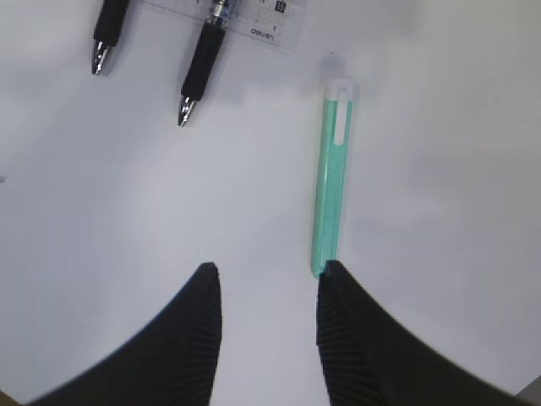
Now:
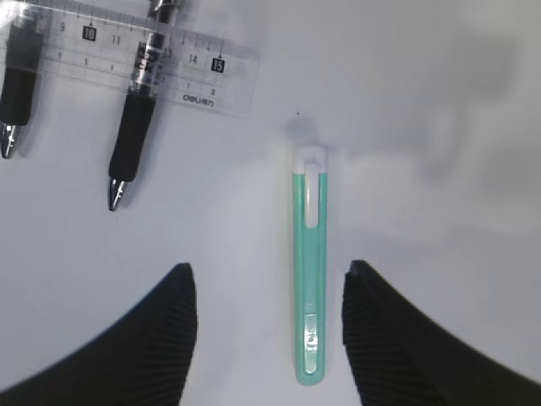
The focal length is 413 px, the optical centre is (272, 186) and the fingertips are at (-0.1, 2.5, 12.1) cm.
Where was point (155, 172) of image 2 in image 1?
[216, 96]
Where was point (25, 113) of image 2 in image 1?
[116, 34]
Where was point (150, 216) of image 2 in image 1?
[210, 133]
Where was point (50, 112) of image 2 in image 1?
[133, 36]
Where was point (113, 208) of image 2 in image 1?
[182, 124]
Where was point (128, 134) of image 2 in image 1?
[201, 58]
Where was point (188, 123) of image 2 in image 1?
[248, 57]
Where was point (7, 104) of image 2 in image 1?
[103, 24]
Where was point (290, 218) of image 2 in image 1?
[319, 142]
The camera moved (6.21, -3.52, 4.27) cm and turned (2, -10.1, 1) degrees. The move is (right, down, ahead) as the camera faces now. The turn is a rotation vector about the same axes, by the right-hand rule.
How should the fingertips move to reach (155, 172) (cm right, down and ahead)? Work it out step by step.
Match in image 1: (216, 96)
Lens distortion: small
Without the rotation = (216, 96) rotated by (-2, 10.1, -1) degrees = (288, 112)
Parallax in x = 288 - 155 = 133 px
Pixels from centre = 288 - 272 = 16 px
Depth = (focal length * move right - pixels from centre * move ahead) / parallax = (413 * 6.21 - 16 * 4.27) / 133 = (2564.73 - 68.32) / 133 = 2496.41 / 133 = 18.8 cm
Right of the camera = (x - centre x) * depth / focal length = (155 - 272) * 18.8 / 413 = -5.3 cm
Down from the camera = (y - centre y) * depth / focal length = (172 - 186) * 18.8 / 413 = -0.6 cm
From the fingertips = (right, down, depth) - fingertips = (-5.3, -0.6, 18.8) - (-0.1, 2.5, 12.1) = (-5.2, -3.1, 6.7) cm
Would closing now pinch that exact spot? no
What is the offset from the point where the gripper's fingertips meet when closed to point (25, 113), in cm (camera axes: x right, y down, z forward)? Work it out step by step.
Match in image 1: (116, 34)
Lens distortion: small
Without the rotation = (116, 34) rotated by (-2, 10.1, -1) degrees = (194, 59)
Parallax in x = 194 - 25 = 169 px
Pixels from centre = 194 - 272 = -78 px
Depth = (focal length * move right - pixels from centre * move ahead) / parallax = (413 * 6.21 - (-78) * 4.27) / 169 = (2564.73 - (-333.06)) / 169 = 2897.79 / 169 = 17.1 cm
Right of the camera = (x - centre x) * depth / focal length = (25 - 272) * 17.1 / 413 = -10.2 cm
Down from the camera = (y - centre y) * depth / focal length = (113 - 186) * 17.1 / 413 = -3.0 cm
From the fingertips = (right, down, depth) - fingertips = (-10.2, -3.0, 17.1) - (-0.1, 2.5, 12.1) = (-10.1, -5.5, 5.0) cm
Would closing now pinch that exact spot? no
